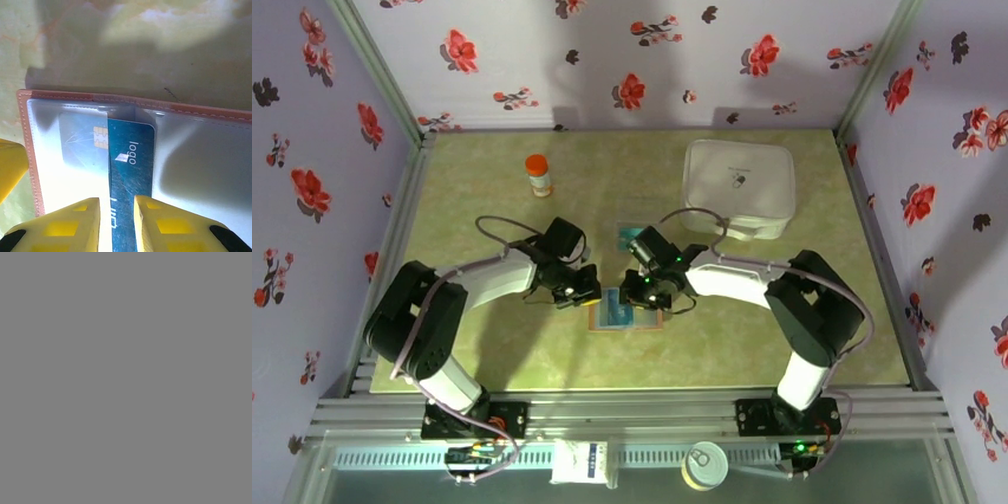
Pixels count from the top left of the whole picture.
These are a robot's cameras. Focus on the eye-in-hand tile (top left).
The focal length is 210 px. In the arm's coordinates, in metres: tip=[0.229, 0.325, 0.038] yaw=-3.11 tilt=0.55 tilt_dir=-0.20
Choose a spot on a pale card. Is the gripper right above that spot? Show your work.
Pale card: pixel (77, 142)
Going straight down, the gripper lands at: (128, 193)
Offset right in the picture ~ -0.028 m
Offset up in the picture ~ 0.023 m
Picture right, in the arm's axes = (cos(yaw), sin(yaw)) = (cos(-3.11), sin(-3.11)) = (-1.000, -0.032)
Picture up, in the arm's axes = (-sin(yaw), cos(yaw)) = (0.032, -1.000)
Move = offset right * picture right + offset up * picture up = -0.028 * (-1.000, -0.032) + 0.023 * (0.032, -1.000) = (0.029, -0.022) m
Target = tip + move = (0.229, 0.325) + (0.029, -0.022) = (0.258, 0.303) m
Distance to move = sqrt(0.029**2 + (-0.022)**2) = 0.036 m
Lined up (within 0.02 m)? 0.036 >= 0.02, so no
